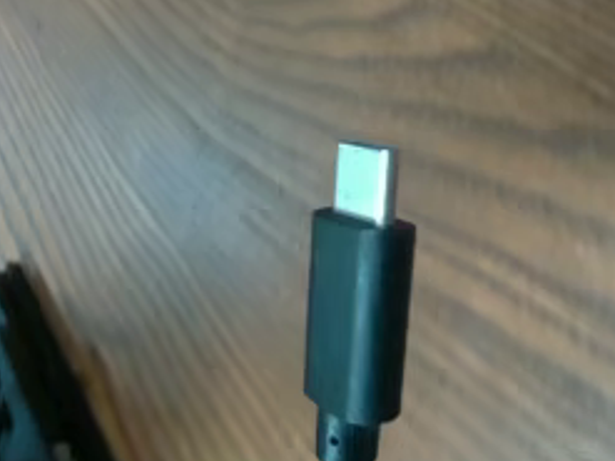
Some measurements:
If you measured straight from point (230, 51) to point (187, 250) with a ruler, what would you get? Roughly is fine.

7 centimeters

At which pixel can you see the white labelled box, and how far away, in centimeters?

not in frame

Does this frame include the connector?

yes

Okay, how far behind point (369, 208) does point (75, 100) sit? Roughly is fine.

30 centimeters

